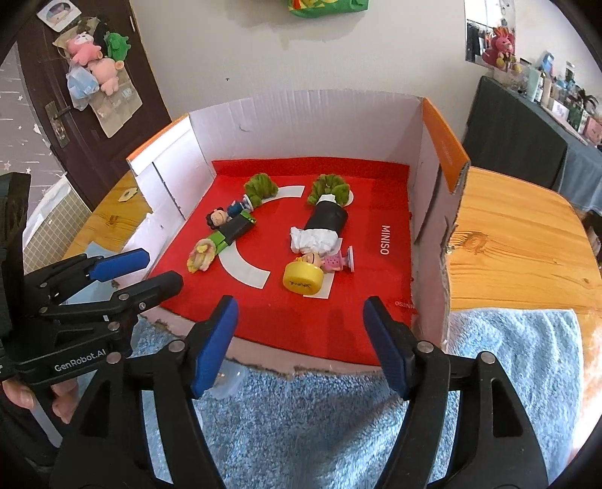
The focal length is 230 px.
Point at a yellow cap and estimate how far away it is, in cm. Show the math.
Position in the image: (303, 278)
Opposite edges: (284, 270), (322, 284)
Size in the image = √((322 - 284)² + (284 - 270)²) = 40 px
True size ≈ 3.0 cm
Distance = focal length · true size / size in the image = 230 · 3.0 / 40 = 17.2 cm
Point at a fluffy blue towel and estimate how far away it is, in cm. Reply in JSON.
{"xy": [320, 414], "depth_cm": 12.2}
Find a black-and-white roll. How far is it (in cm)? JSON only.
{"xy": [324, 226], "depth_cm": 20.0}
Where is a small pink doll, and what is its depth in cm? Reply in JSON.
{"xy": [331, 260], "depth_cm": 18.1}
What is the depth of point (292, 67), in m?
0.900
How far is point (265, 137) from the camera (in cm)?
25.2
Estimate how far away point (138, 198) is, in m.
0.353
